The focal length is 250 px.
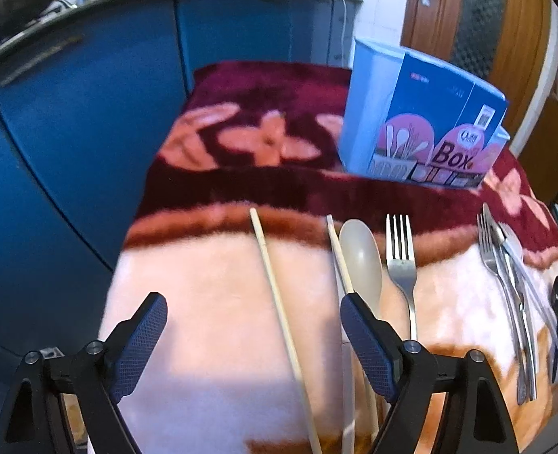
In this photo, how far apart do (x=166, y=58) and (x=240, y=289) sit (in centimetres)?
49.8

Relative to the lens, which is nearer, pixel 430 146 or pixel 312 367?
pixel 312 367

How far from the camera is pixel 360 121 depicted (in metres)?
0.184

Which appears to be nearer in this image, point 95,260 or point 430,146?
point 430,146

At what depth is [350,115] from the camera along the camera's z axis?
20.7 cm

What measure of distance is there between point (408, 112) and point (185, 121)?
8.99 inches

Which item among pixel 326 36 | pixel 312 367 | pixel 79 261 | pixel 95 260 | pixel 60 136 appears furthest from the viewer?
pixel 326 36

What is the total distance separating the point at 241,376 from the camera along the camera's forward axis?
11.6cm

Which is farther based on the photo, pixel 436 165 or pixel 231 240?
pixel 436 165

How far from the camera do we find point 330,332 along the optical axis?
13.3cm

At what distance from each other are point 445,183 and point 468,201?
3.3 centimetres

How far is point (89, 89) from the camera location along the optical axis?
285 millimetres

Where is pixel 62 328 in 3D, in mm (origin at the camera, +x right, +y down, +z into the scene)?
(-561, 272, 427)

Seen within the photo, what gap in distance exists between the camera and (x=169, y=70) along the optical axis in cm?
41.2

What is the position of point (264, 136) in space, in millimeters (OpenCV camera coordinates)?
(-14, -92, 245)

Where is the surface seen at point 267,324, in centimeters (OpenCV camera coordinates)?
(-0.6, 5.5, 13.4)

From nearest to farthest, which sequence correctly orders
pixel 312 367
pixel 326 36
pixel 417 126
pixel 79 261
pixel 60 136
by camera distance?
pixel 312 367 < pixel 417 126 < pixel 60 136 < pixel 79 261 < pixel 326 36

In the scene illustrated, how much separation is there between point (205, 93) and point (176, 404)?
1.142 feet

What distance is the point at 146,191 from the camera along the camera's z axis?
19.3 cm

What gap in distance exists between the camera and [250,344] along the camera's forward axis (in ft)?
0.415

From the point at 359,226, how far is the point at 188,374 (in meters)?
0.140

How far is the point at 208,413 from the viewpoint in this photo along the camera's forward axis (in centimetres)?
10.1

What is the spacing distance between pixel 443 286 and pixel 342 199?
0.342ft
